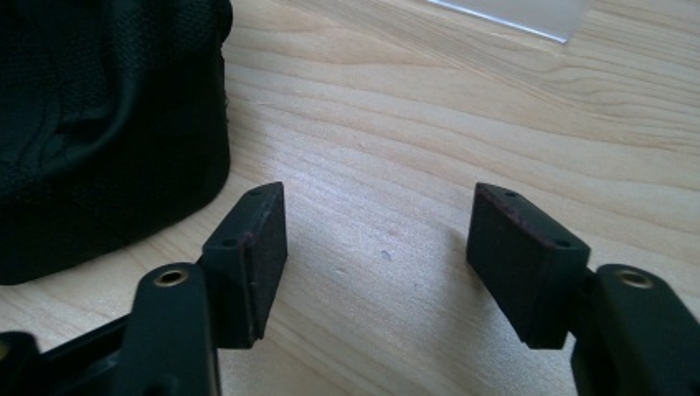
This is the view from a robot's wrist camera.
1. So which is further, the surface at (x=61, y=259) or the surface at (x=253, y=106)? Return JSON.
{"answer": "surface at (x=253, y=106)"}
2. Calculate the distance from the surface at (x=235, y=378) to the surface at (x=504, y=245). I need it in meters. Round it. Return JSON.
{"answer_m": 0.08}
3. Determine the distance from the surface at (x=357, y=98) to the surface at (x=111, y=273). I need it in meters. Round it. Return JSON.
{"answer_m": 0.11}
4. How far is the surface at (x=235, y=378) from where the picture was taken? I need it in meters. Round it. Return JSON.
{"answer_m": 0.10}
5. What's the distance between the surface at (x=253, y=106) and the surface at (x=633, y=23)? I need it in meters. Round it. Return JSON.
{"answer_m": 0.18}
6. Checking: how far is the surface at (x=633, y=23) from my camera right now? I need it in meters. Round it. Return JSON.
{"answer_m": 0.17}
